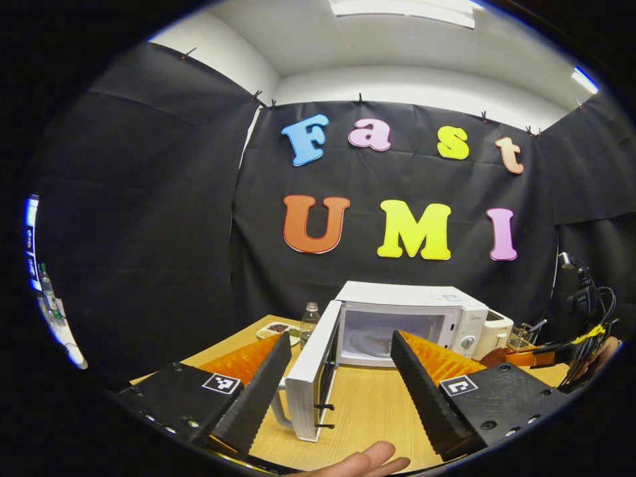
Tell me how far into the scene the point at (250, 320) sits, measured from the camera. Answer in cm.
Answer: ~98.4 centimetres.
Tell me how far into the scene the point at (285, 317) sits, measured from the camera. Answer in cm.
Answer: ~94.8 centimetres.
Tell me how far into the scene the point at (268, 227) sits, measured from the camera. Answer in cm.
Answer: ~98.9 centimetres.
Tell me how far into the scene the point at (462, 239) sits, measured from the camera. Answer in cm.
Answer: ~81.3 centimetres.
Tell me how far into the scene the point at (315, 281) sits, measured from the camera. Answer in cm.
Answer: ~92.8 centimetres.
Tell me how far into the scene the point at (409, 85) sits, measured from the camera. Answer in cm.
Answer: ~98.6 centimetres.
